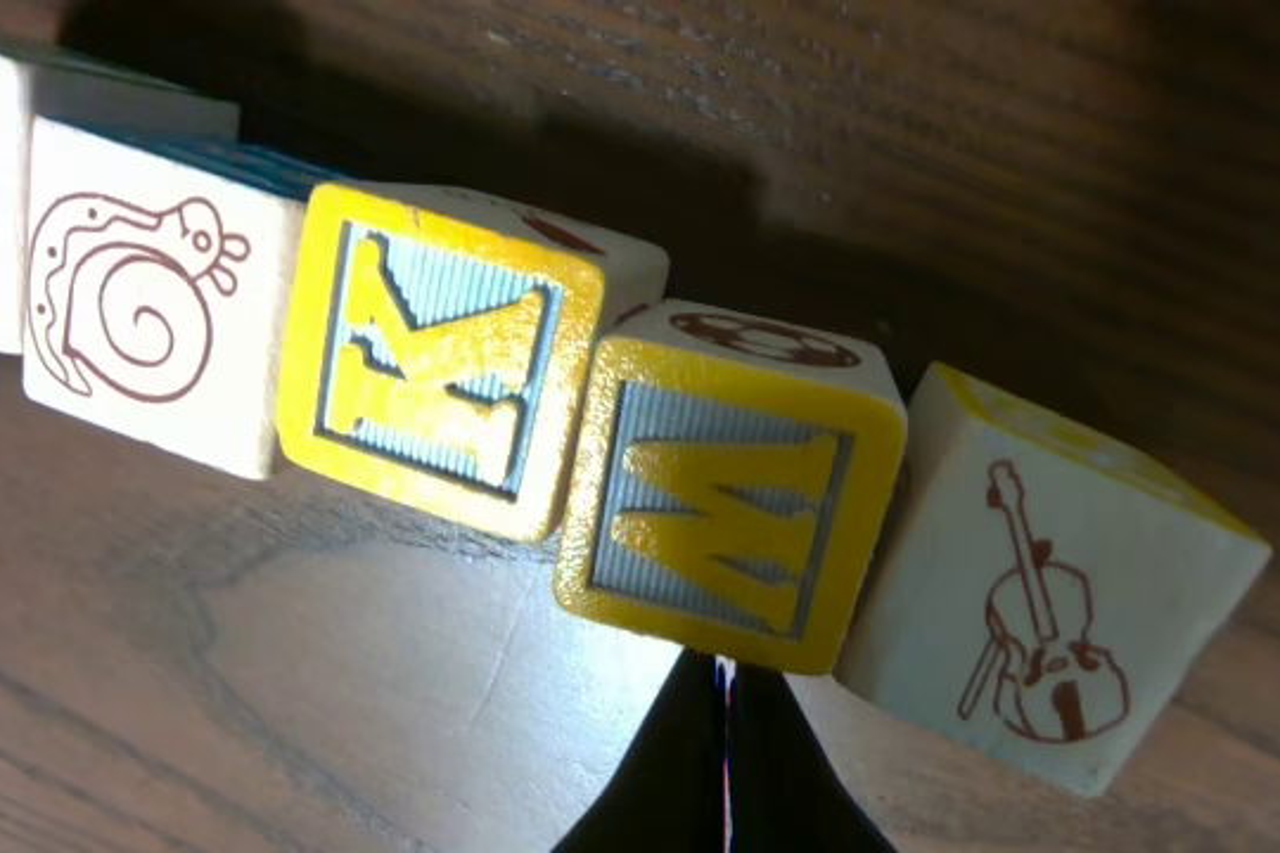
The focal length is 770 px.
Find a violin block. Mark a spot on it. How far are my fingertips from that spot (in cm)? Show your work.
Where the fingertips would meet: at (709, 705), depth ≈ 9.5 cm
Violin block: at (1063, 591), depth ≈ 7.0 cm
Forward = object depth - fingertip depth = 7.0 - 9.5 = -2.5 cm
Right of the fingertips ≈ 3.2 cm
Down from the fingertips ≈ -1.9 cm
Distance = √(forward² + right² + down²) = √((-2.5)² + 3.2² + (-1.9)²) = 4.5 cm
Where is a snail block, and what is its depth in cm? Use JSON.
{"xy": [136, 299], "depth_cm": 7.7}
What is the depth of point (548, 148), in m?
0.096
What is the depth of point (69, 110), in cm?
7.8
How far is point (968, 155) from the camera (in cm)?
9.0
